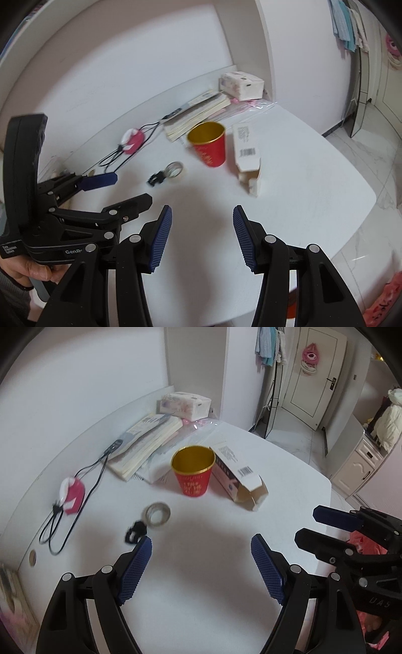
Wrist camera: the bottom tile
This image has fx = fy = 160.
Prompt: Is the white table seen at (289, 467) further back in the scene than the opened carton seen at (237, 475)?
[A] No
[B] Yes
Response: B

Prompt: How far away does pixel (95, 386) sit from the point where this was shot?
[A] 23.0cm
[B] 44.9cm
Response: A

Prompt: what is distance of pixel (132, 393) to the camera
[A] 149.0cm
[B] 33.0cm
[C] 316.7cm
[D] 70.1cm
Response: B

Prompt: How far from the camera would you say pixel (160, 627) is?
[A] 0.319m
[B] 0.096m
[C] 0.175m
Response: C

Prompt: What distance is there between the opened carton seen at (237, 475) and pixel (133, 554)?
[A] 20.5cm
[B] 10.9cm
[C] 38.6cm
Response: A

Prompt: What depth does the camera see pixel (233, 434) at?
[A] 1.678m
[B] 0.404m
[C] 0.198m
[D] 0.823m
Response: B

